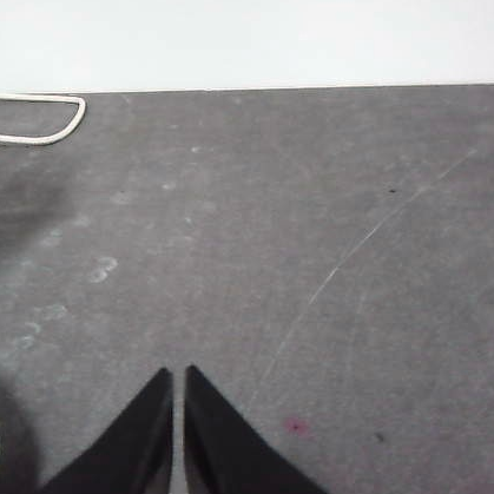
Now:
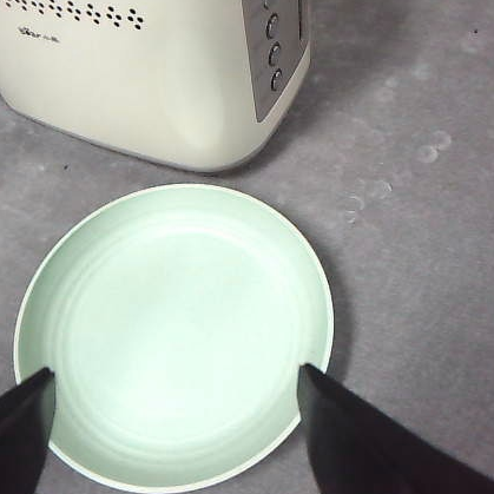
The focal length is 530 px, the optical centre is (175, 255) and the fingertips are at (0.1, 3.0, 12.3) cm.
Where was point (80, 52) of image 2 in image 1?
out of view
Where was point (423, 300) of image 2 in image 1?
[115, 399]
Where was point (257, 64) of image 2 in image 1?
out of view
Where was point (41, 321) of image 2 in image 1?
out of view
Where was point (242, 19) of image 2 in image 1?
out of view
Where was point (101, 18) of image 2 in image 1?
out of view
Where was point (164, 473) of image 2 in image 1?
out of view
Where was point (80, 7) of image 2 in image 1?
out of view
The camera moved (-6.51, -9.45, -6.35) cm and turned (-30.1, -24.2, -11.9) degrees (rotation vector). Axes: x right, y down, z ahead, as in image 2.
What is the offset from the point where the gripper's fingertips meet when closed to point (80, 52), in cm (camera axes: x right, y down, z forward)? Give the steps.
Match in image 1: out of view, so can't triangulate
Estimated depth ≈ 32.9 cm
Right of the camera = (x - centre x) × depth / focal length = (80 - 175) × 32.9 / 530 = -5.9 cm
Down from the camera = (y - centre y) × depth / focal length = (52 - 255) × 32.9 / 530 = -12.6 cm
Offset = (right, down, depth) - fingertips = (-5.9, -12.6, 32.9) - (0.1, 3.0, 12.3) = (-6.0, -15.6, 20.6) cm
Between the fingers? no
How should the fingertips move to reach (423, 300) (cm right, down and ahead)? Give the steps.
Match in image 1: (115, 399)
Lens distortion: small
With the camera's turn undone = (115, 399) rotated by (30.1, 24.2, 11.9) degrees = (349, 120)
Disparity in y = 120 - 300 = -180 px
Pixels from centre = 120 - 255 = -135 px
Depth = (focal length × move down - pixels from centre × move ahead) / disparity = (530 × (-9.45) - (-135) × (-6.35)) / (-180) = (-5008.5 - 857.25) / (-180) = -5865.75 / (-180) = 32.6 cm
Right of the camera = (x - centre x) × depth / focal length = (423 - 175) × 32.6 / 530 = 15.3 cm
Down from the camera = (y - centre y) × depth / focal length = (300 - 255) × 32.6 / 530 = 2.8 cm
Offset = (right, down, depth) - fingertips = (15.3, 2.8, 32.6) - (0.1, 3.0, 12.3) = (15.2, -0.2, 20.3) cm
Between the fingers? no
